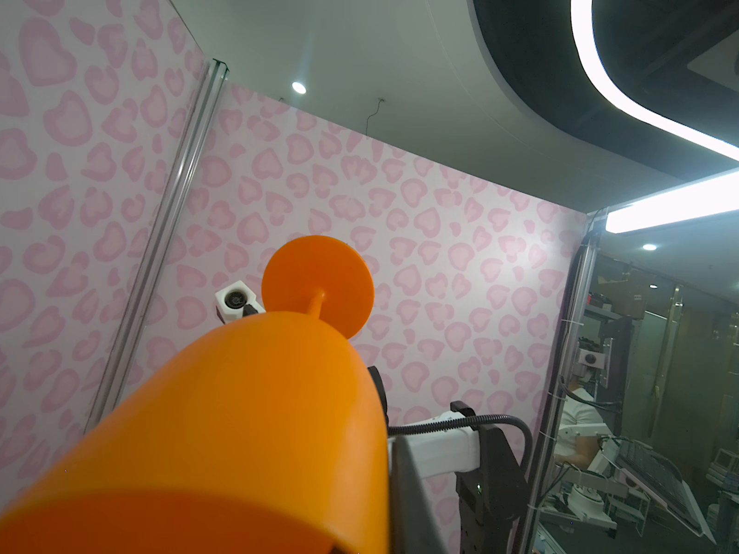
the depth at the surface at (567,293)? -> Approximately 81.1 centimetres.
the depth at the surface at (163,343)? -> Approximately 73.7 centimetres.
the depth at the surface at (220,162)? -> Approximately 76.3 centimetres.
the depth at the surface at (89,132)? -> Approximately 51.5 centimetres.
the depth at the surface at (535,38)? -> Approximately 195.4 centimetres.
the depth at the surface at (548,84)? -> Approximately 217.3 centimetres.
